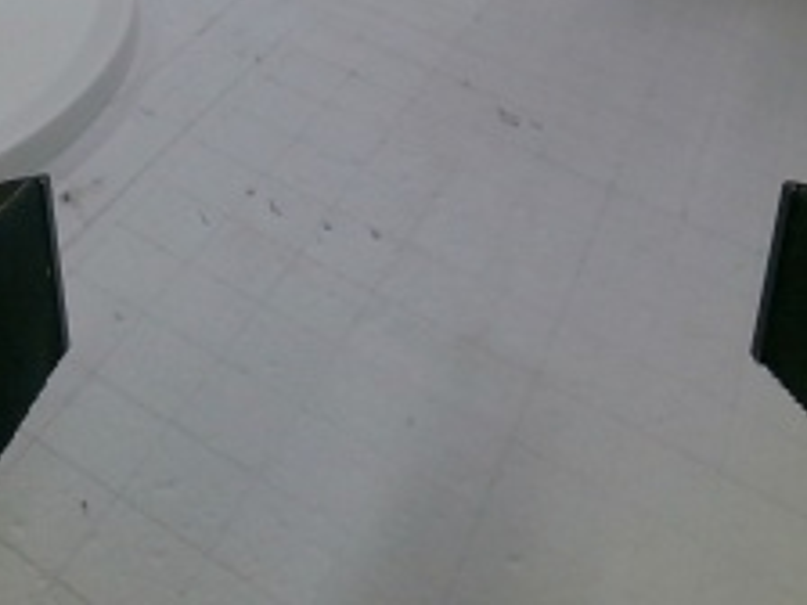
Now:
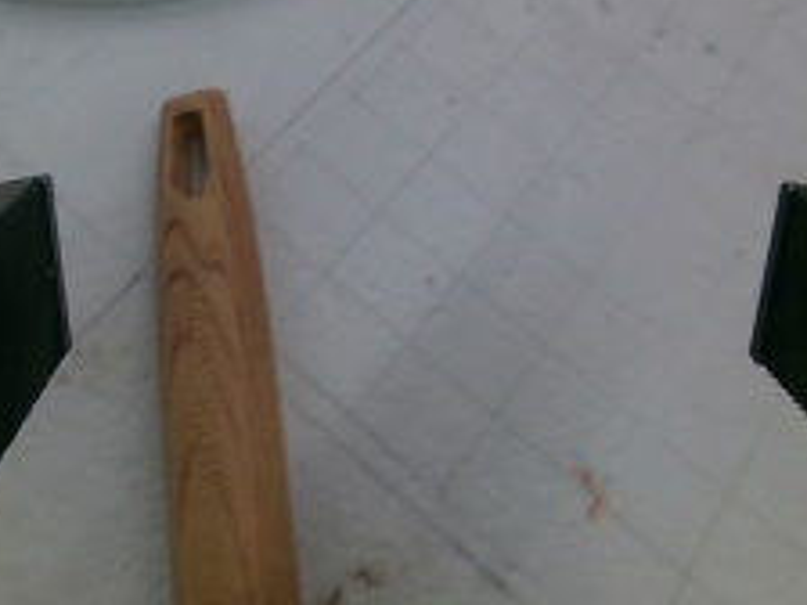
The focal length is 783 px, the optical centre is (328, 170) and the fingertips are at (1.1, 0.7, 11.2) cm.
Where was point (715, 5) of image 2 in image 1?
[378, 195]
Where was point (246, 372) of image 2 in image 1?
out of view
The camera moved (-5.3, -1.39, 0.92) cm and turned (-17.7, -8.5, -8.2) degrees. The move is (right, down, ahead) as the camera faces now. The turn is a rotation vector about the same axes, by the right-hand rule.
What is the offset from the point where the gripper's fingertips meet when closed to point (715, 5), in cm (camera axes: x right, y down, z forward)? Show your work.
Match in image 1: (378, 195)
Lens distortion: small
Without the rotation = (378, 195) rotated by (17.7, 8.5, 8.2) degrees = (515, -38)
Parallax in x = 515 - 715 = -200 px
Pixels from centre = 515 - 328 = 187 px
Depth = (focal length · move right - pixels from centre · move ahead) / parallax = (783 · (-5.3) - 187 · 0.92) / (-200) = (-4149.9 - 172.04) / (-200) = -4321.94 / (-200) = 21.6 cm
Right of the camera = (x - centre x) · depth / focal length = (715 - 328) · 21.6 / 783 = 10.7 cm
Down from the camera = (y - centre y) · depth / focal length = (5 - 170) · 21.6 / 783 = -4.6 cm
Offset = (right, down, depth) - fingertips = (10.7, -4.6, 21.6) - (1.1, 0.7, 11.2) = (9.6, -5.3, 10.4) cm
If I closed now, would that point be between the fingertips? no
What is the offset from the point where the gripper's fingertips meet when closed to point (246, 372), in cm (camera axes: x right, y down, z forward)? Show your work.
Match in image 1: out of view, so can't triangulate
Depth by eye ≈ 14.0 cm
Right of the camera = (x - centre x) · depth / focal length = (246 - 328) · 14.0 / 783 = -1.5 cm
Down from the camera = (y - centre y) · depth / focal length = (372 - 170) · 14.0 / 783 = 3.6 cm
Offset = (right, down, depth) - fingertips = (-1.5, 3.6, 14.0) - (1.1, 0.7, 11.2) = (-2.6, 2.9, 2.8) cm
If I closed now, would that point be between the fingertips? no
